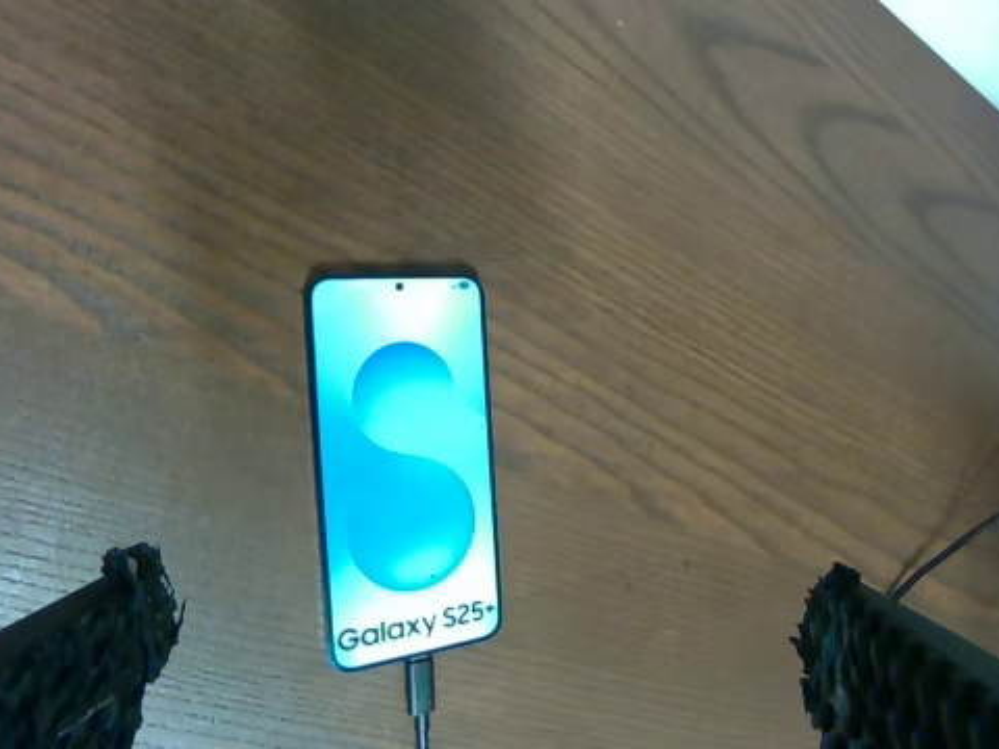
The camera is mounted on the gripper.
Left or right of the gripper: the phone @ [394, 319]?
Left.
